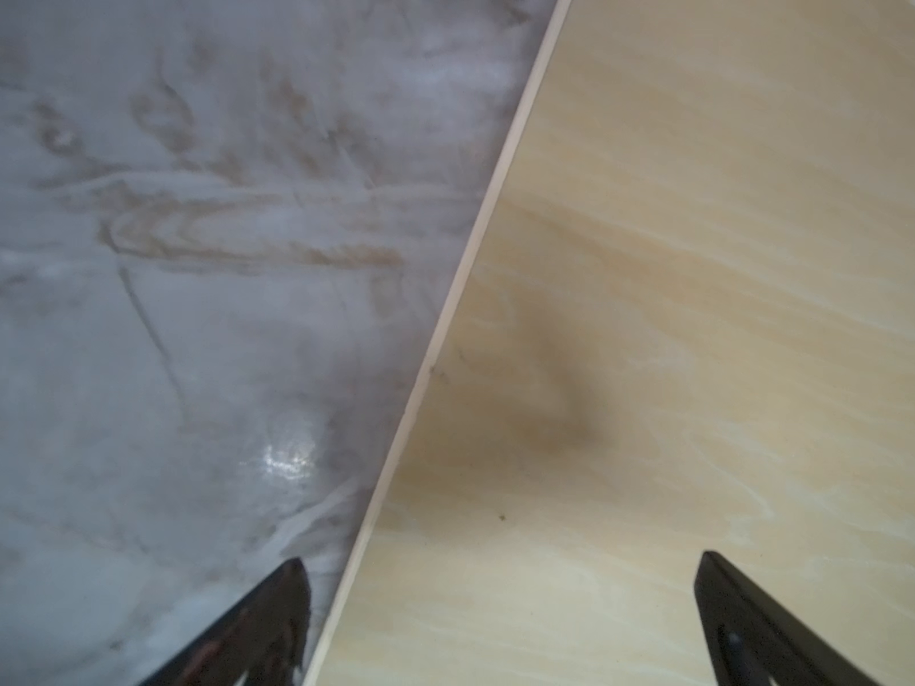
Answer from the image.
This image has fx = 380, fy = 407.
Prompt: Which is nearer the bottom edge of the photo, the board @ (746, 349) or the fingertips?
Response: the fingertips

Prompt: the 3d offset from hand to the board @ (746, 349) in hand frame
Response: 8.7 centimeters right, 2.8 centimeters up, 6.3 centimeters forward

